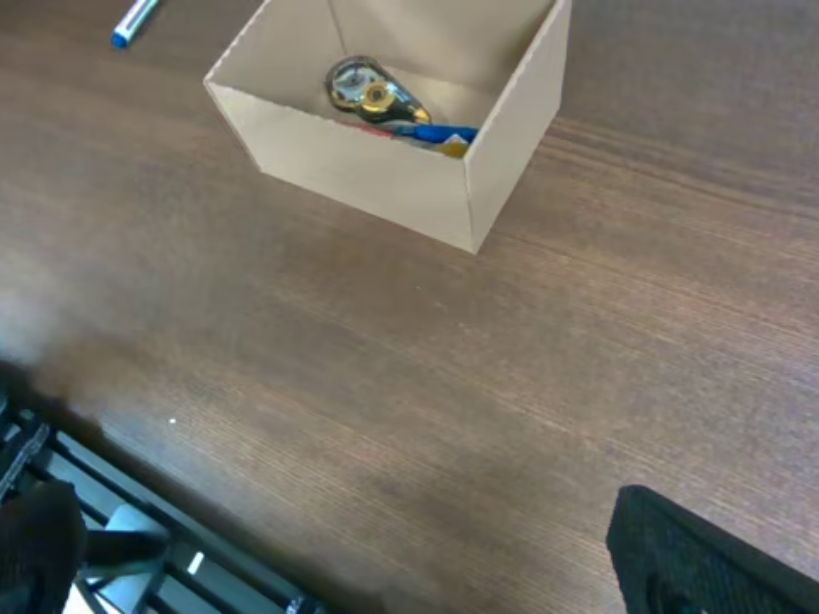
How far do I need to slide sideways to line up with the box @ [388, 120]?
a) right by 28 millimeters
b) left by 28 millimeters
a)
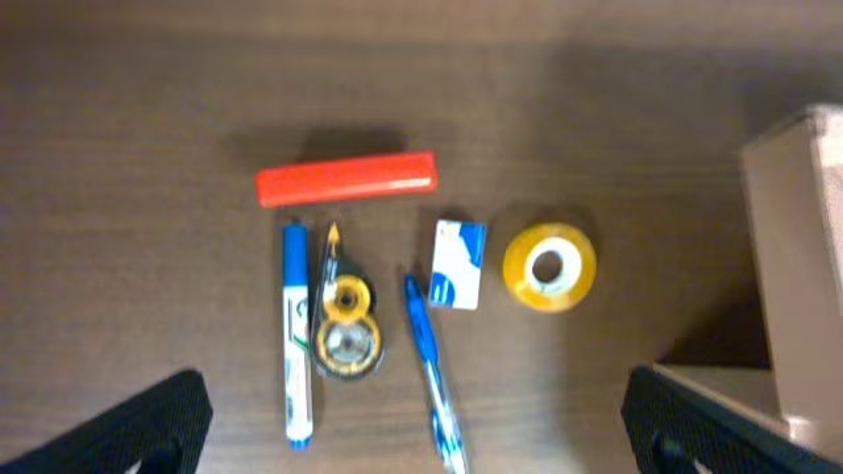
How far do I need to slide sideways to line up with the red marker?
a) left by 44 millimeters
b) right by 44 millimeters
a)
